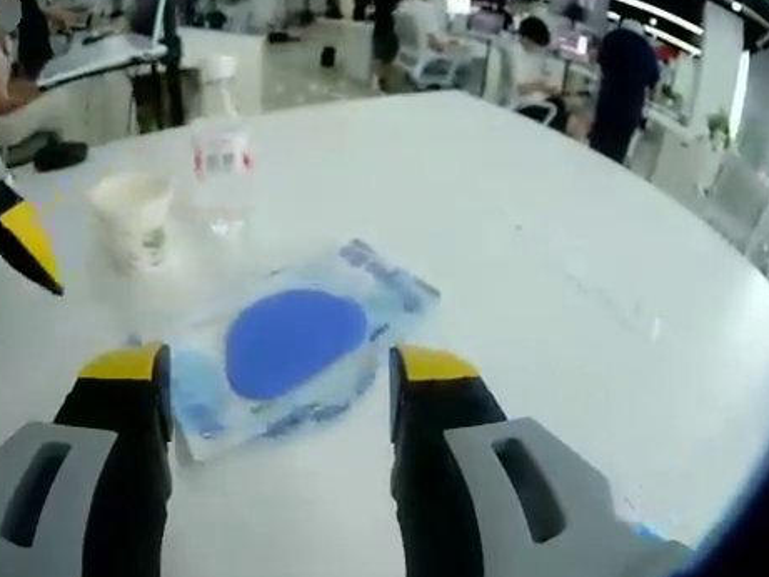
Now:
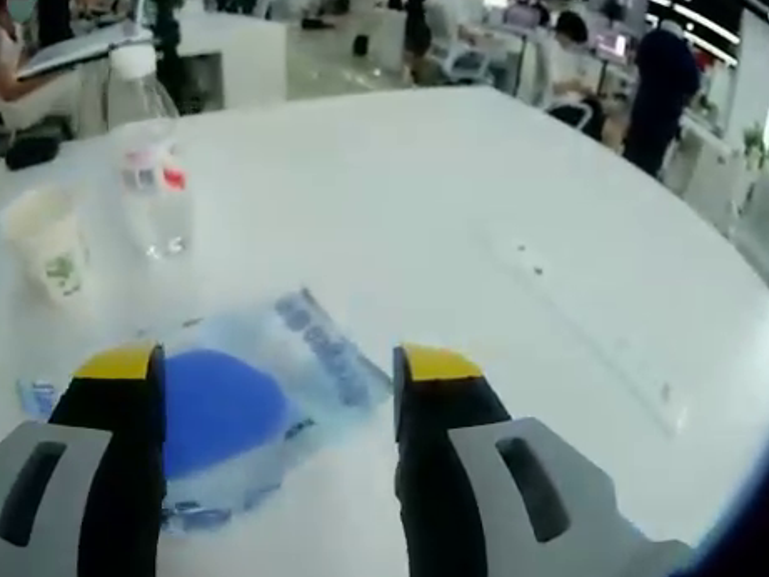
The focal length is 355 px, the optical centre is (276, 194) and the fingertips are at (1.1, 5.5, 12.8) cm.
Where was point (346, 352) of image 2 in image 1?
[400, 275]
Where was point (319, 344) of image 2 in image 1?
[378, 272]
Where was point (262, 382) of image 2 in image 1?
[344, 304]
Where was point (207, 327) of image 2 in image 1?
[289, 273]
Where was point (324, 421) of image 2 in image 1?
[395, 325]
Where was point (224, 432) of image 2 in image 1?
[316, 346]
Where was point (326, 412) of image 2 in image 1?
[394, 319]
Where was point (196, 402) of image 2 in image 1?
[287, 329]
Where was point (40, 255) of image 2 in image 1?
[141, 227]
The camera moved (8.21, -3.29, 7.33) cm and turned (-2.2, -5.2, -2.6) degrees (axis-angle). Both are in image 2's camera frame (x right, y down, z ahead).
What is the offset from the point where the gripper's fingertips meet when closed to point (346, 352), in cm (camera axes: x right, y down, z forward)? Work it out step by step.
Same point in image 1: (400, 275)
Lens distortion: small
With the camera's turn undone = (400, 275) rotated by (2.2, 5.2, 2.6) degrees = (433, 270)
Shift in x = 433 − 346 = 87 px
Pixels from centre = 433 − 276 = 157 px
Depth = (focal length × move right − pixels from centre × move ahead) ÷ shift = (355 × 8.21 − 157 × 7.33) ÷ 87 = (2914.55 − 1150.81) ÷ 87 = 1763.74 ÷ 87 = 20.3 cm
Right of the camera ≈ 4.4 cm
Down from the camera ≈ 9.9 cm
Offset = (right, down, depth) − fingertips = (4.4, 9.9, 20.3) − (1.1, 5.5, 12.8) = (3.3, 4.4, 7.5) cm
Between the fingers? no
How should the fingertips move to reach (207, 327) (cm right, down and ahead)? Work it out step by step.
Same point in image 1: (289, 273)
Lens distortion: small
With the camera's turn undone = (289, 273) rotated by (2.2, 5.2, 2.6) degrees = (318, 261)
Shift in x = 318 − 207 = 111 px
Pixels from centre = 318 − 276 = 42 px
Depth = (focal length × move right − pixels from centre × move ahead) ÷ shift = (355 × 8.21 − 42 × 7.33) ÷ 111 = (2914.55 − 307.86) ÷ 111 = 2606.69 ÷ 111 = 23.5 cm
Right of the camera ≈ -4.8 cm
Down from the camera ≈ 9.4 cm
Offset = (right, down, depth) − fingertips = (-4.8, 9.4, 23.5) − (1.1, 5.5, 12.8) = (-5.9, 3.9, 10.7) cm
Between the fingers? no
